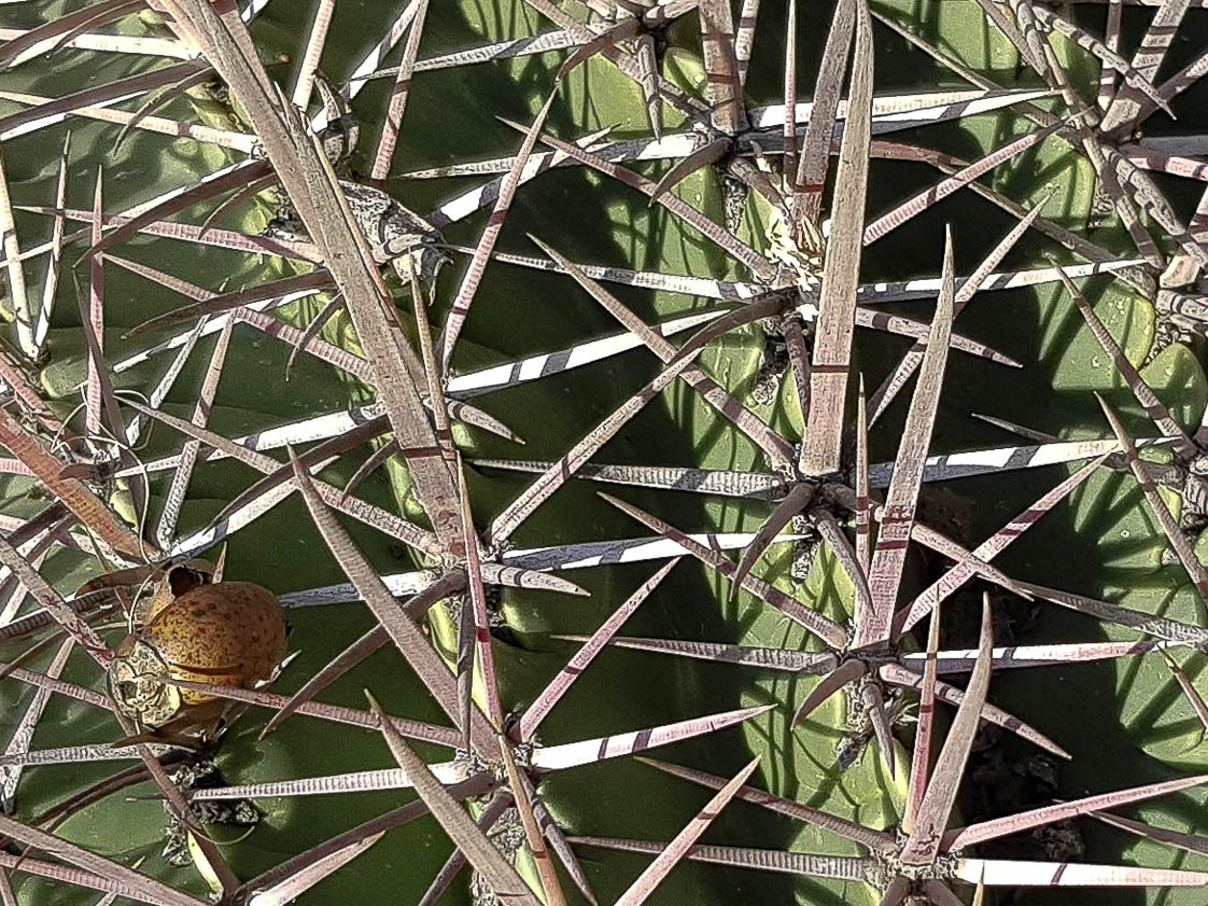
What depth would a depth sensor at the camera report for the fruit with speckled skin at (x=197, y=654)?
10.2 inches.
longest dimension the fruit with speckled skin at (x=197, y=654)
1.0 inches.
